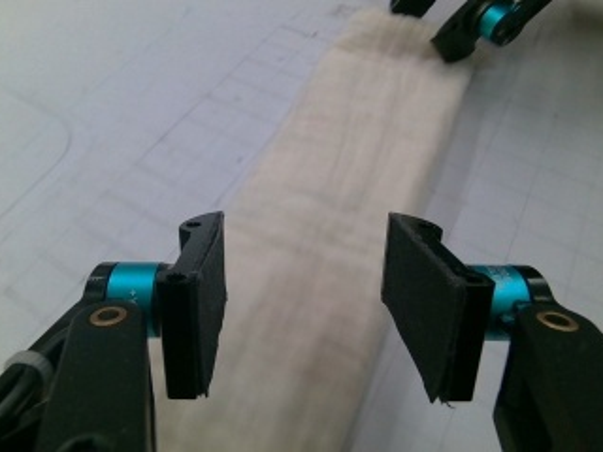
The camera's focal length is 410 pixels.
The camera's distance to the surface at <277, 306> comes out to 0.158 m.
From where the picture was taken, the surface at <573, 243> is about 0.183 m away.
Subtracting the depth of the surface at <230, 351> from that of the surface at <87, 213> gives 0.029 m.
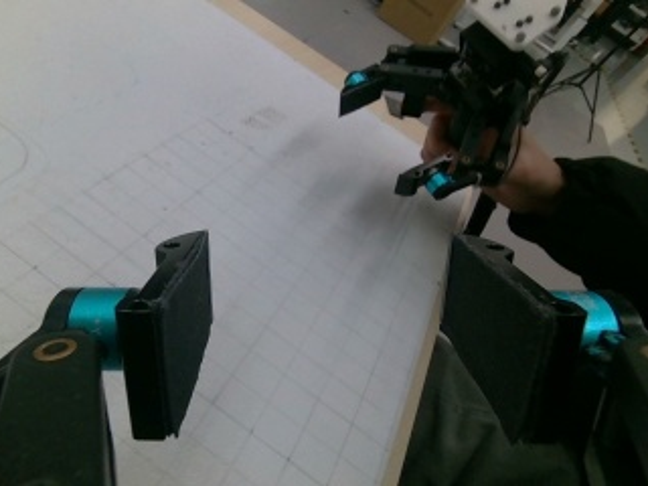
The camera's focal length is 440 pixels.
The camera's distance to the surface at <318, 130> comes out to 0.441 m.
From where the picture was taken, the surface at <335, 35> is about 2.359 m away.
Subtracting the depth of the surface at <489, 304> from that of the surface at <120, 144> gives 0.215 m.
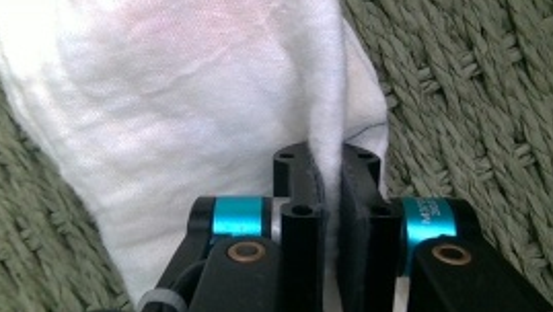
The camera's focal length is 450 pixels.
The camera's distance to the surface at <179, 136> comes out to 0.094 m.
From where the picture was taken, the surface at <42, 60> is about 0.099 m away.
Subtracting the depth of the surface at <122, 214> from that of the surface at <112, 265> gives 0.021 m.
